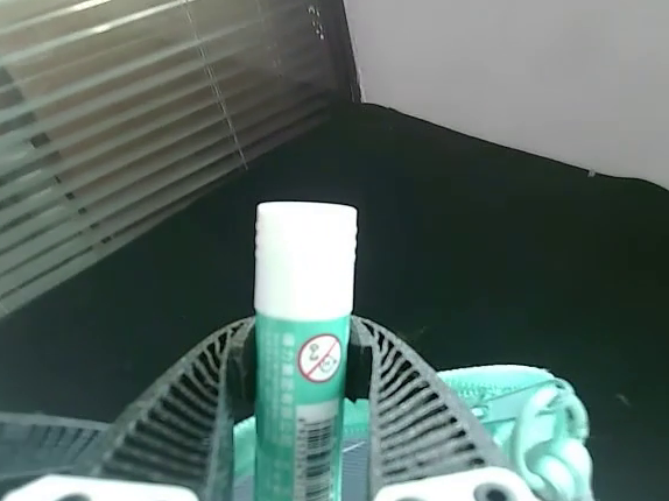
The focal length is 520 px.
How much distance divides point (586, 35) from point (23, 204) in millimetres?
560

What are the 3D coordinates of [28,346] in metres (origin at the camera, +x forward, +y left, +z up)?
(0.512, 0.297, -0.093)

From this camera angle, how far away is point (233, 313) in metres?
0.48

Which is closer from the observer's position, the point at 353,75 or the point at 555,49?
the point at 555,49

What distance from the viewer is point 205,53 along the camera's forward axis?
623mm

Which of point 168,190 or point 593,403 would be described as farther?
point 168,190

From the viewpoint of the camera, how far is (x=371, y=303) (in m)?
0.46

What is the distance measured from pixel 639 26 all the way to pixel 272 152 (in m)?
0.45

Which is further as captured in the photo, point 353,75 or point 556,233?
point 353,75

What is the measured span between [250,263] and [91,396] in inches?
7.28

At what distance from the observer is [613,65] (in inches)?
16.89

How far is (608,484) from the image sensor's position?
30.7cm

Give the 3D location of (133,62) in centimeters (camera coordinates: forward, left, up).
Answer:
(57.6, 21.9, 20.5)

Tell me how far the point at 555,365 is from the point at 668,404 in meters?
0.07

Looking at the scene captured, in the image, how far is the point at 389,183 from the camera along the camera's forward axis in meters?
0.59

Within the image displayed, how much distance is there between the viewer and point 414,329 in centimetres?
42.9

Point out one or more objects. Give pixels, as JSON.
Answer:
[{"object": "glue stick", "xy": [305, 310]}]

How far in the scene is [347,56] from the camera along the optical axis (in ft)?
2.33
